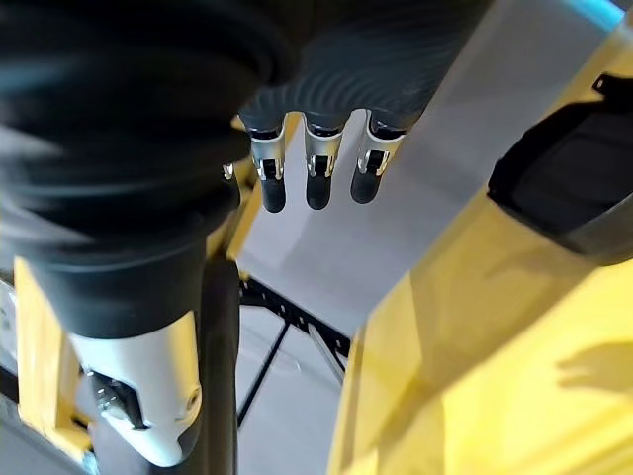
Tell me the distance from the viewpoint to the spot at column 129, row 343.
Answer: 6.6 centimetres.
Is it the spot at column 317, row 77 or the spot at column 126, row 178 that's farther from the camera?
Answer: The spot at column 317, row 77.
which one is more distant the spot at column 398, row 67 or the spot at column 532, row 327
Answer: The spot at column 532, row 327.
